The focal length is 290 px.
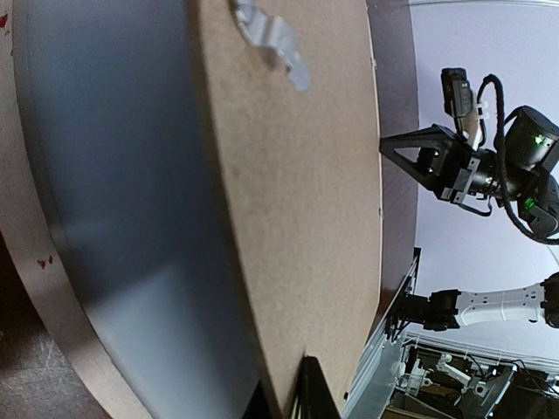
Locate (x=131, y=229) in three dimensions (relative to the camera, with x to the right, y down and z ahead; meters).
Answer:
(-0.064, 0.004, 0.109)

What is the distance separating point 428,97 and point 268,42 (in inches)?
29.77

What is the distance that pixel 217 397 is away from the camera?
0.16 m

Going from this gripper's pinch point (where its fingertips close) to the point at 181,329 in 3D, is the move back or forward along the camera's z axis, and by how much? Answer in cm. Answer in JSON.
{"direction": "forward", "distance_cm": 4.2}

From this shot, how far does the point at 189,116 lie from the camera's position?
0.13m

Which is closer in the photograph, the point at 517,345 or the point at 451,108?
the point at 451,108

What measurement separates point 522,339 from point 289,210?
98.4 centimetres

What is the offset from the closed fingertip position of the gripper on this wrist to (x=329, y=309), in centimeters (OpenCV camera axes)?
(1.8, -1.3, 3.2)

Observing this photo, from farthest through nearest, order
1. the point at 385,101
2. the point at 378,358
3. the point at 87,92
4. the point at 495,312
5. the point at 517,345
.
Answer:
the point at 517,345, the point at 378,358, the point at 495,312, the point at 385,101, the point at 87,92

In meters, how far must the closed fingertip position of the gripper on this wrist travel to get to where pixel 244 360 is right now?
0.10

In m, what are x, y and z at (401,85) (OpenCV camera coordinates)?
(0.211, -0.244, 0.478)

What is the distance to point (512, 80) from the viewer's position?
529mm

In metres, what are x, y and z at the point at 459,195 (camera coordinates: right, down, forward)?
(0.195, -0.025, 0.293)

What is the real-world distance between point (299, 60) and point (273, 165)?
0.147 ft

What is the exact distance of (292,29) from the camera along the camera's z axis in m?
0.09

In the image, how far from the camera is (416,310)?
0.60 m

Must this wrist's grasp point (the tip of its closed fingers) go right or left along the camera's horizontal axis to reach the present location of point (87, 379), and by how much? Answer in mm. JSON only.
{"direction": "left", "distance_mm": 75}

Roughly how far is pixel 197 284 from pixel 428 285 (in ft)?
2.74

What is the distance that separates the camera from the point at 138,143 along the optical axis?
10.7cm

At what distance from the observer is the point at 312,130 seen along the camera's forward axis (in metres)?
0.10

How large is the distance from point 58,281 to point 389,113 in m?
0.45

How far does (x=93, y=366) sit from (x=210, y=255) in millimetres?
80

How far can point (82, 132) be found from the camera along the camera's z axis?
0.09 m

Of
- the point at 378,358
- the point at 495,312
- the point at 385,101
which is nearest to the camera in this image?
the point at 385,101

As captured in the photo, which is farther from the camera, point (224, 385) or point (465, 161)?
point (465, 161)

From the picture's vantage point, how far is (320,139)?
11.2cm

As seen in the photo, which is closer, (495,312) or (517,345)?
(495,312)
